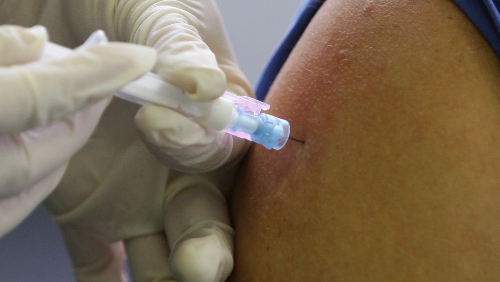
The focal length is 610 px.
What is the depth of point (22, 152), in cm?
17.7
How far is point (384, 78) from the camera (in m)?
0.214
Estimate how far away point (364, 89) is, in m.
0.215
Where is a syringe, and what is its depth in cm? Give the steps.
Pixel: (201, 112)
Edge pixels: (45, 48), (287, 137)
Apparent size = sqrt((287 - 45)^2 + (137 - 48)^2) = 258 px
True size: about 8.7 cm
Depth = focal length * true size / apparent size = 610 * 8.7 / 258 = 20.6 cm
